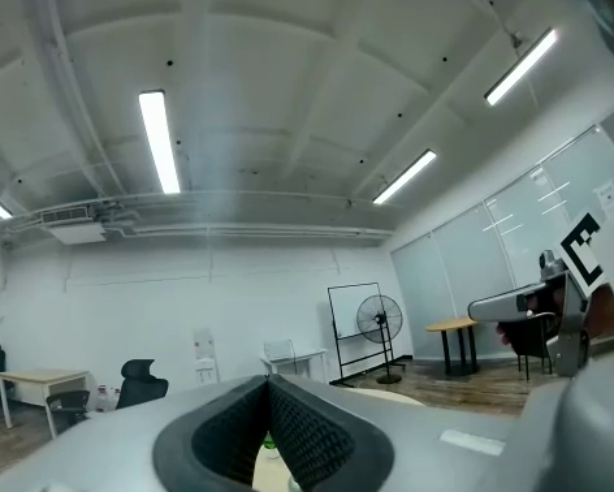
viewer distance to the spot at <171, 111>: 1.8 m
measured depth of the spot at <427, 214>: 3.7 m
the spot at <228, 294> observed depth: 2.8 m
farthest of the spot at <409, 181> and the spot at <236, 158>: The spot at <409, 181>
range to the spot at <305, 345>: 3.0 m
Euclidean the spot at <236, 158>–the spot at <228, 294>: 2.1 m
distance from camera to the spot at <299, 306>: 3.2 m
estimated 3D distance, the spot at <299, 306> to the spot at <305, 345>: 0.7 m
